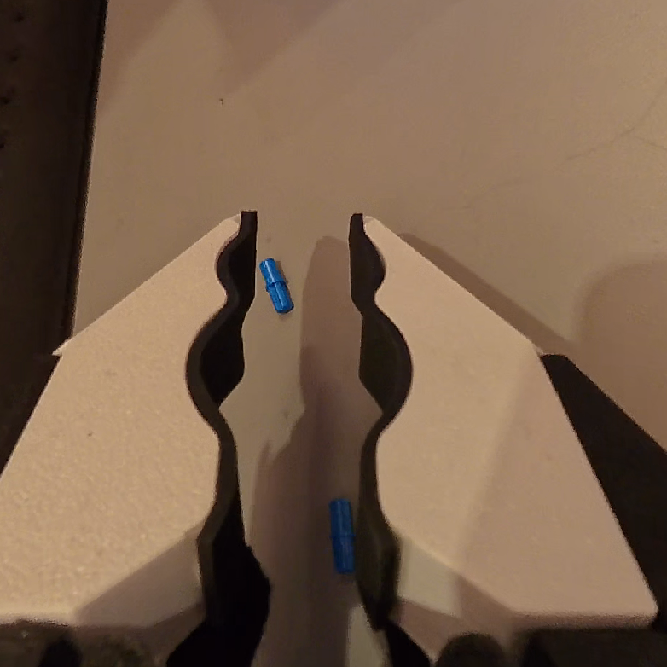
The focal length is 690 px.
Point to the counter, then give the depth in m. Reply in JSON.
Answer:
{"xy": [635, 87], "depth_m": 0.154}

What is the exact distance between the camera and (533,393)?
0.09 metres

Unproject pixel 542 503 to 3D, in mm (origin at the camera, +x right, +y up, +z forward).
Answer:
(22, -18, 76)

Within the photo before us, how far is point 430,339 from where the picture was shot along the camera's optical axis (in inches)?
3.88

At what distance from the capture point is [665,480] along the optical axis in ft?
0.26

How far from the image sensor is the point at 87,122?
0.863 feet

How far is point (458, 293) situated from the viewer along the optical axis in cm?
10.8

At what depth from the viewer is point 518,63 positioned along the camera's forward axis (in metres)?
0.17

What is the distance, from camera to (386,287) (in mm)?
109

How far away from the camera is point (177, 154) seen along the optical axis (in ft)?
0.76
